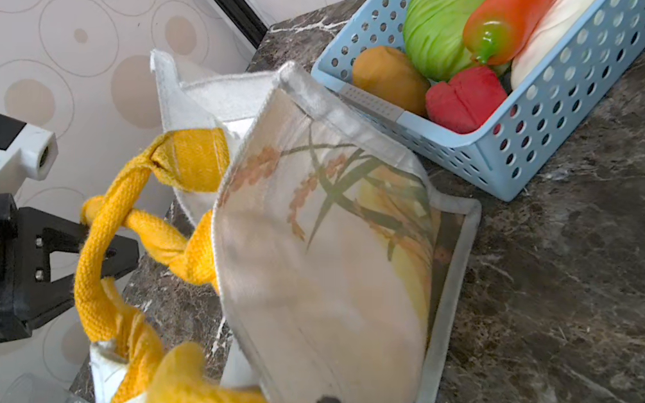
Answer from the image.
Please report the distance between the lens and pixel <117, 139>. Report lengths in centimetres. around 62.3 cm
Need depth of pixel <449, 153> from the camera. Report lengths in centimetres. around 30.7 cm
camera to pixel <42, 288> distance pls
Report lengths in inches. around 10.5 in
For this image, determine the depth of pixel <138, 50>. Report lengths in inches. around 25.1 in
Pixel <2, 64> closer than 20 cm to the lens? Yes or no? no
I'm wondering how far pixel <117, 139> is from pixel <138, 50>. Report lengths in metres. around 0.134 m
